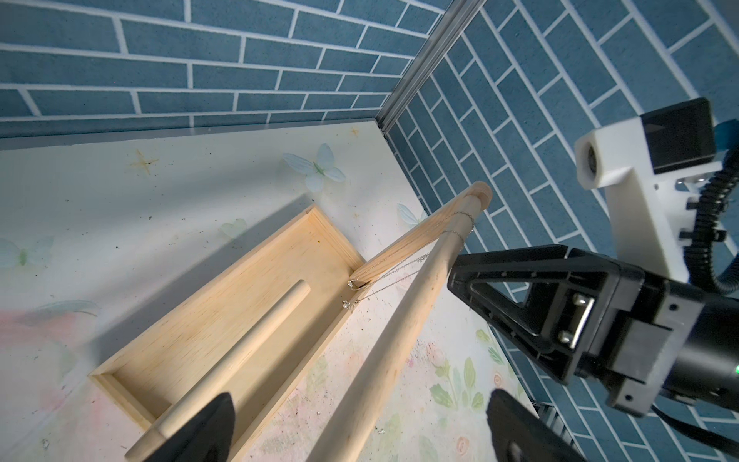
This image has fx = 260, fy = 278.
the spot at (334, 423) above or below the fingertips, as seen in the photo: Below
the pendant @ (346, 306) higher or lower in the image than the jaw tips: Higher
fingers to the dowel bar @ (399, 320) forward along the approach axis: 5 cm
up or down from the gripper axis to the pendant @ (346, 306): Down
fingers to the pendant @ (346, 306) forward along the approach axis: 25 cm
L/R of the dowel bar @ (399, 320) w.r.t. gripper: Right
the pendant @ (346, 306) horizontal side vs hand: Left
